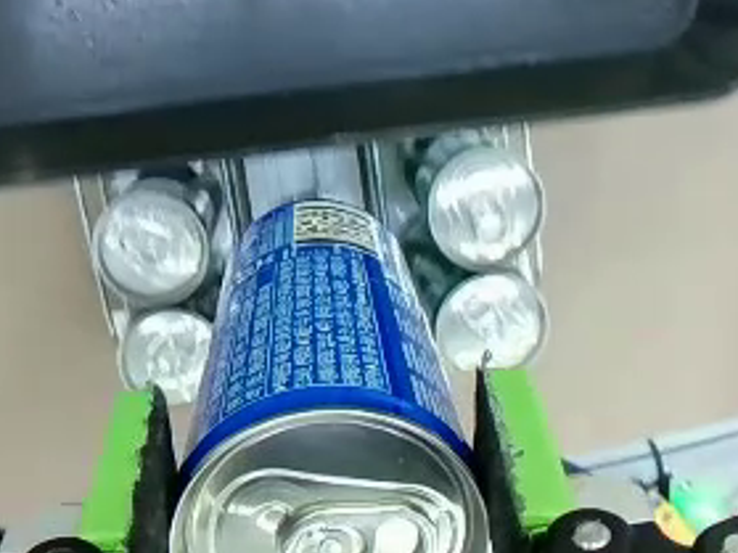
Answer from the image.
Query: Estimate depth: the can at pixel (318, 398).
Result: Approximately 5.9 inches
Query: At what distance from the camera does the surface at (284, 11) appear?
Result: Approximately 13.2 inches
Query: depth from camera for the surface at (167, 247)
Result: Approximately 16.5 inches
